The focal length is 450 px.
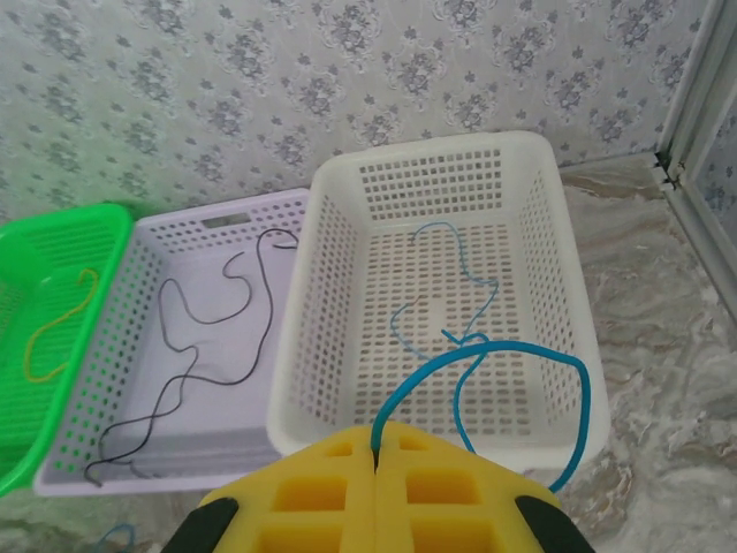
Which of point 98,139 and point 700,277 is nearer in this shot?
point 700,277

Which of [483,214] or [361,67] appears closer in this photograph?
[361,67]

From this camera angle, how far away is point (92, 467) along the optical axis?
472mm

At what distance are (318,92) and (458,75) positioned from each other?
16.0 cm

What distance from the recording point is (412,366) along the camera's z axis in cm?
47.3

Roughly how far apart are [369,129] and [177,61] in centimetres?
22.5

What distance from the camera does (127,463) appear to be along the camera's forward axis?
1.610 ft

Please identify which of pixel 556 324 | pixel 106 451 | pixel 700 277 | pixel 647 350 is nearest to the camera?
pixel 556 324

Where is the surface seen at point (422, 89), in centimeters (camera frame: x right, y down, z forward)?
(5.9, -21.5, 51.3)

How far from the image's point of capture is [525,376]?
17.34 inches

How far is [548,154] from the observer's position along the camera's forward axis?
0.460 m

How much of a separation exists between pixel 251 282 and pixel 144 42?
0.294m

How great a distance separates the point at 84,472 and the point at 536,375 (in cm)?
46.9

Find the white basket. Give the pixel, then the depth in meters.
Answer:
(428,151), 0.512 meters

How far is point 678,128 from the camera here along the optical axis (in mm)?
545

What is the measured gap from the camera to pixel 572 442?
0.311 m

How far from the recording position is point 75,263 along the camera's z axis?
2.222ft

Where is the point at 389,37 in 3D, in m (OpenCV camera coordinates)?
(0.020, -0.249, 0.464)
